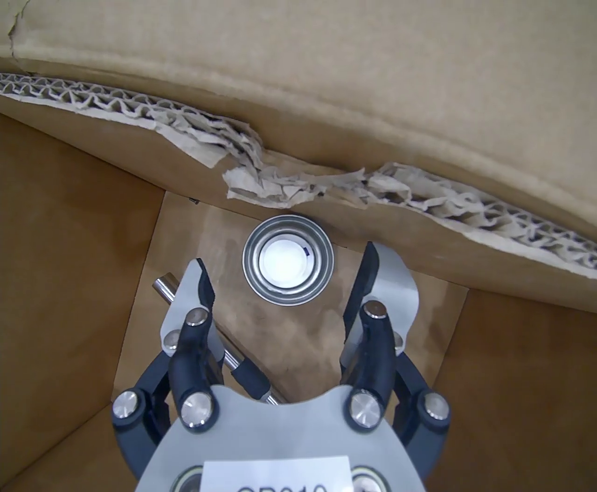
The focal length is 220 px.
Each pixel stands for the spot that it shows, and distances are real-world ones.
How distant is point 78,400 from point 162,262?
130 millimetres

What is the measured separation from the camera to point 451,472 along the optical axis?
0.485 ft

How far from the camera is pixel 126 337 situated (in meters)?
0.207

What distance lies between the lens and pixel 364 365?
6.8cm

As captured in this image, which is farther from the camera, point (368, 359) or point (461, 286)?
point (461, 286)

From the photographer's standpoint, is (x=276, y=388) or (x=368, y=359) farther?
(x=276, y=388)

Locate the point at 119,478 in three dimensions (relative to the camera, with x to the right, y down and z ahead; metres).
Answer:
(-0.134, 0.180, 0.154)

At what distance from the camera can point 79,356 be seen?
163 millimetres

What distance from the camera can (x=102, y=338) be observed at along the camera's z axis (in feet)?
0.597

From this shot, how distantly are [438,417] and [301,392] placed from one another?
161mm

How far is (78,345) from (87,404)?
7.0 cm

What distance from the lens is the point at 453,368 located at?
0.608 feet

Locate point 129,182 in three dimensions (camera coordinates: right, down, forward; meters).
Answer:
(-0.121, -0.044, 0.161)

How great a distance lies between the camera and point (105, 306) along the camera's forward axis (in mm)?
176

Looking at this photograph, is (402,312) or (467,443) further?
(467,443)

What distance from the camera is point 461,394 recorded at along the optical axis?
168mm

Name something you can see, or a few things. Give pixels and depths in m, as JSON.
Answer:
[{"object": "rod", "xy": [164, 284], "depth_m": 0.190}]
